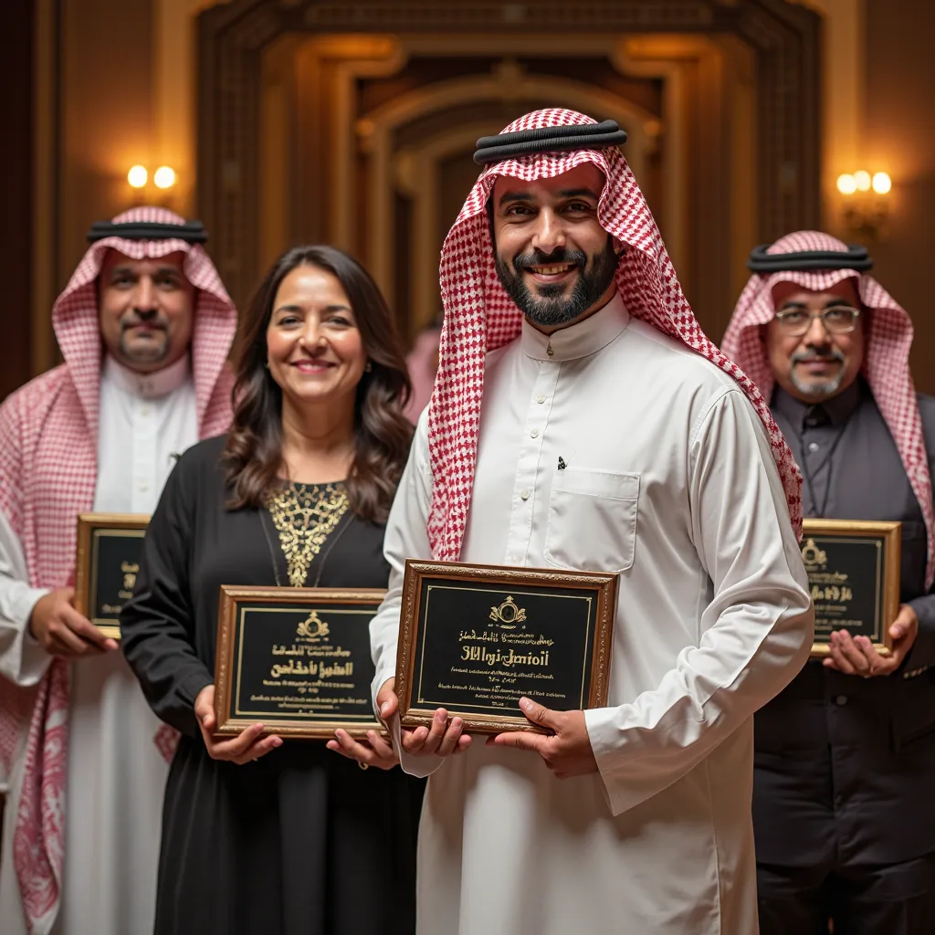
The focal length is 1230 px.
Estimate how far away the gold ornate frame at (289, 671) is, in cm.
235.2
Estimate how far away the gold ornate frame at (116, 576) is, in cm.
277.1
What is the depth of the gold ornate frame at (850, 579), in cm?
264.1
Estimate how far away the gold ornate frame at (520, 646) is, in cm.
192.8
